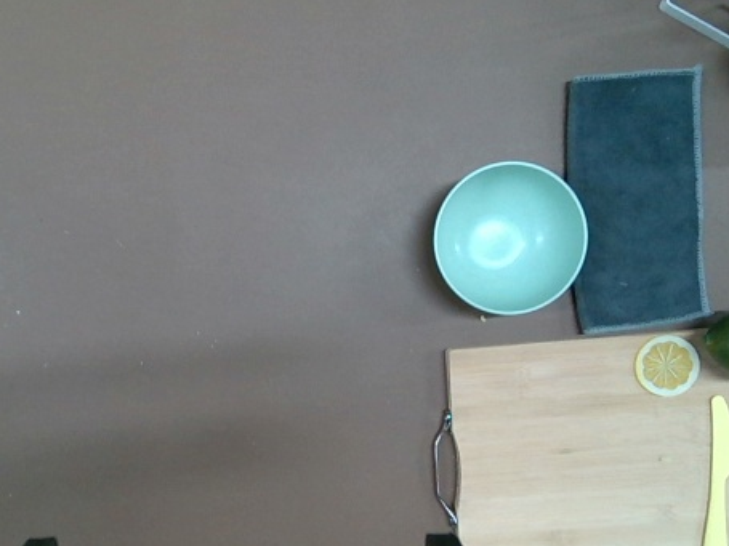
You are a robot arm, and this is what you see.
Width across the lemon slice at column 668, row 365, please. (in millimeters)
Side to side, the width of the lemon slice at column 668, row 365 is about 59 mm.

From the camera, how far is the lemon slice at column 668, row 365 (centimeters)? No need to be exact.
The camera sees the lemon slice at column 668, row 365 at a depth of 58 cm.

